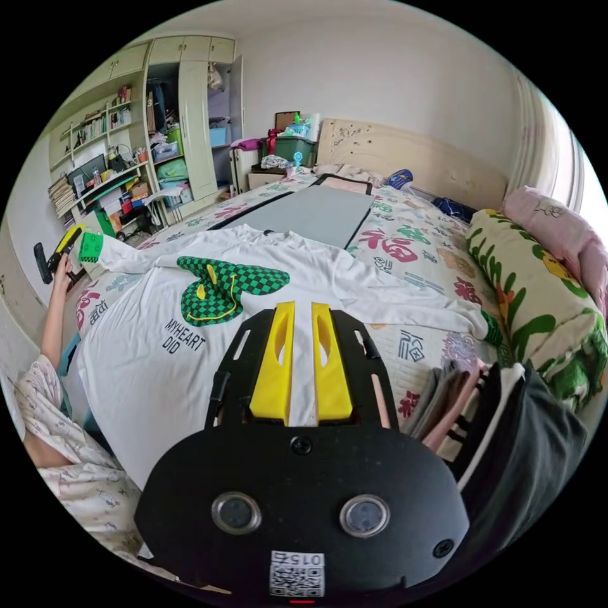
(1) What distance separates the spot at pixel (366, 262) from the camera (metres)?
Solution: 0.891 m
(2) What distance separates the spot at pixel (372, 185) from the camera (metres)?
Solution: 2.247 m
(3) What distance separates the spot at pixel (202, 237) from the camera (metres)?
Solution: 1.013 m
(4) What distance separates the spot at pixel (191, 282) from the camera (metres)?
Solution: 0.744 m
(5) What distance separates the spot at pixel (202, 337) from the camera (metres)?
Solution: 0.562 m
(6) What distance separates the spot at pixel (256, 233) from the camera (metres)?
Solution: 1.028 m
